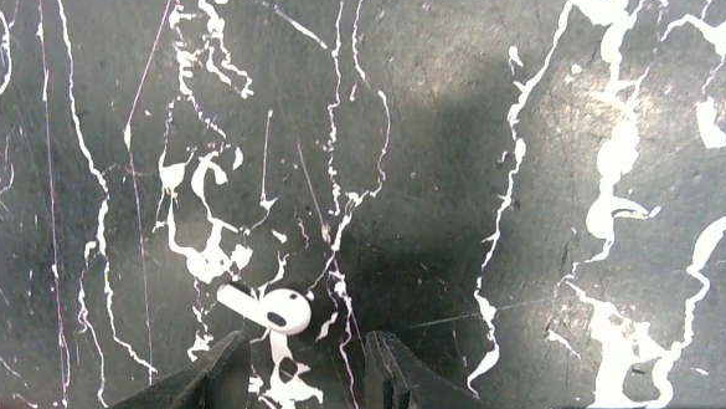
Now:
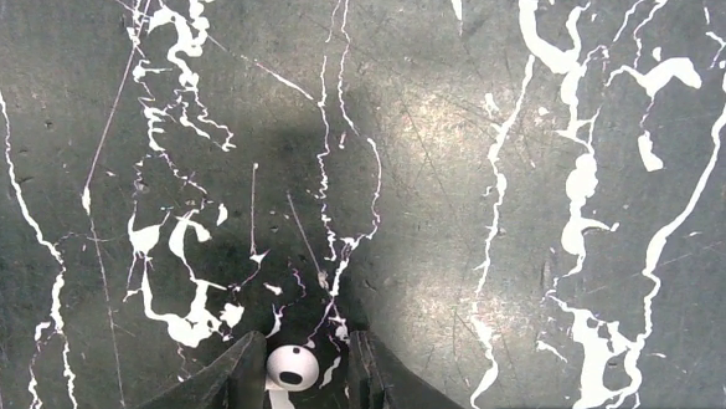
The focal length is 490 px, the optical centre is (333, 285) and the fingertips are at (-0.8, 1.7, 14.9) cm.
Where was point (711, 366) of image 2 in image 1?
out of view
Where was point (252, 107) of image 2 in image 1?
[270, 54]
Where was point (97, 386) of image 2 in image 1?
[129, 304]
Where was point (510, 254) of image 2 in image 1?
[524, 229]
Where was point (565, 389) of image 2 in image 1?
[576, 389]
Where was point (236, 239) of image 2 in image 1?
[249, 184]
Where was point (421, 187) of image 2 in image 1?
[430, 146]
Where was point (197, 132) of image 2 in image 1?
[220, 78]
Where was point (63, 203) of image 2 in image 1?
[110, 137]
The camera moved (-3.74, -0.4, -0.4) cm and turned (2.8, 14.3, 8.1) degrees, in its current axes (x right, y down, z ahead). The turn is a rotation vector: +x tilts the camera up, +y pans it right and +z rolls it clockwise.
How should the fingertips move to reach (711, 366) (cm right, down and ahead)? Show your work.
Match in image 1: out of view, so can't triangulate
Depth by eye ≈ 15.5 cm
Right of the camera = (x - centre x) × depth / focal length = (711 - 333) × 15.5 / 490 = 12.0 cm
Down from the camera = (y - centre y) × depth / focal length = (366 - 285) × 15.5 / 490 = 2.6 cm
From the fingertips = (right, down, depth) - fingertips = (12.0, 2.6, 15.5) - (-0.8, 1.7, 14.9) = (12.8, 0.9, 0.6) cm
Between the fingers? no
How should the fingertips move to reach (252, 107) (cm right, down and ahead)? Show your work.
Match in image 1: (270, 54)
Lens distortion: small
Corrected for the turn = (270, 54) rotated by (-2.8, -14.3, -8.1) degrees = (109, 87)
Shift in x = 109 - 252 = -143 px
Pixels from centre = 109 - 333 = -224 px
Depth = (focal length × move right - pixels from centre × move ahead) / shift = (490 × (-3.74) - (-224) × (-0.4)) / (-143) = (-1832.6 - 89.6) / (-143) = -1922.2 / (-143) = 13.4 cm
Right of the camera = (x - centre x) × depth / focal length = (252 - 333) × 13.4 / 490 = -2.2 cm
Down from the camera = (y - centre y) × depth / focal length = (107 - 285) × 13.4 / 490 = -4.9 cm
From the fingertips = (right, down, depth) - fingertips = (-2.2, -4.9, 13.4) - (-0.8, 1.7, 14.9) = (-1.4, -6.6, -1.5) cm
Between the fingers? no
